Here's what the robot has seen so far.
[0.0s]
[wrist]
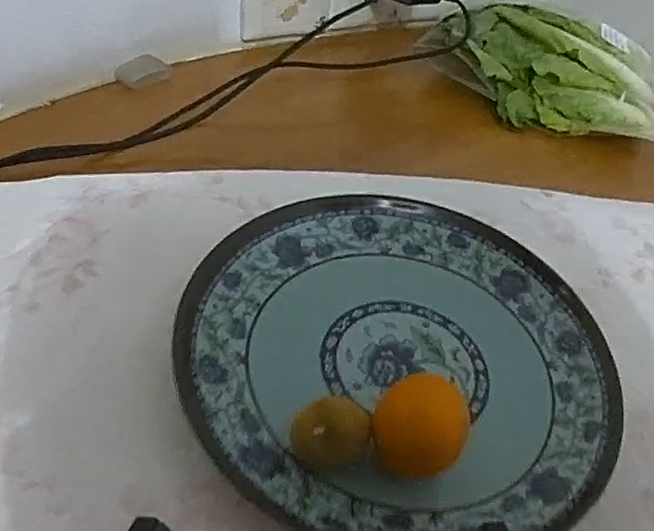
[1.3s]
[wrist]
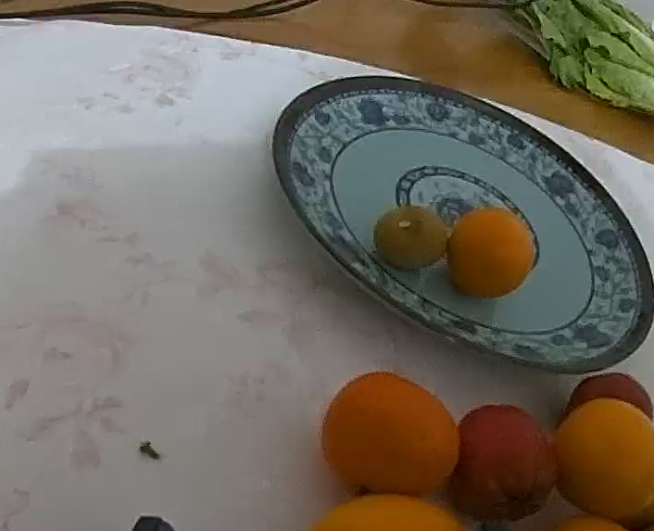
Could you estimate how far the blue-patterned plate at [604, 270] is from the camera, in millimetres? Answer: 239 millimetres
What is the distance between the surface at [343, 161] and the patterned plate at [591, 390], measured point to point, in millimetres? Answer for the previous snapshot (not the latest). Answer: 196 millimetres
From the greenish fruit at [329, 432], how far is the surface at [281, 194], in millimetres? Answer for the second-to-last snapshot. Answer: 161 millimetres
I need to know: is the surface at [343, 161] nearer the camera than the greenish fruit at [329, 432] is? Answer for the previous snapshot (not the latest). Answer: No
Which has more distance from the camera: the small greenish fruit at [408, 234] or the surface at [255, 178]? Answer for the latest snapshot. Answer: The surface at [255, 178]
